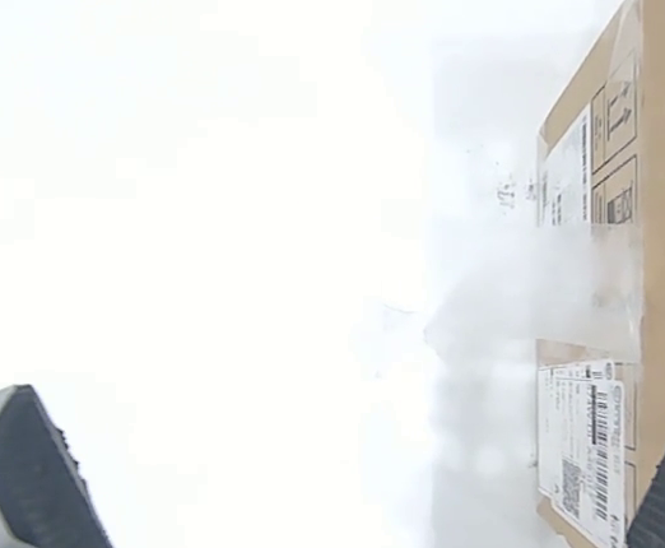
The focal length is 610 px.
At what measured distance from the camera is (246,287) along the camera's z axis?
0.394 meters

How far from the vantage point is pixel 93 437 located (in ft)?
1.274

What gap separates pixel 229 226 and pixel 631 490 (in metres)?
0.278

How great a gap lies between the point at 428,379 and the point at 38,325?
0.832 ft

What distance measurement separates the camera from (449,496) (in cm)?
36.6

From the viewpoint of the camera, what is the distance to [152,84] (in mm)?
414

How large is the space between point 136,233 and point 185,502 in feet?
0.572

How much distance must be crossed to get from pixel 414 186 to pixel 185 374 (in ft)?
0.609

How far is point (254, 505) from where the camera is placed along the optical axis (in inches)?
14.76

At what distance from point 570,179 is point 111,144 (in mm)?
277

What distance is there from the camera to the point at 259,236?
39.7 centimetres

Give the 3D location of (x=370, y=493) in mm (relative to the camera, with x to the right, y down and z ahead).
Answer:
(24, 138, 370)

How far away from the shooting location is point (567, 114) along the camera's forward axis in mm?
335

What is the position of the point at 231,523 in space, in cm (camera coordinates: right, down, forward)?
(-6.6, 15.9, 37.4)

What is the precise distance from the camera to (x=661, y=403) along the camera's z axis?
202 millimetres

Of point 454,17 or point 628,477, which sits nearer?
point 628,477

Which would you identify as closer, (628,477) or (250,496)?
(628,477)

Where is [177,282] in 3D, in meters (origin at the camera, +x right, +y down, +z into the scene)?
(-0.098, 0.006, 0.397)

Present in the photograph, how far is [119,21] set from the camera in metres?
0.421

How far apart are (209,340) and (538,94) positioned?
25.3 centimetres
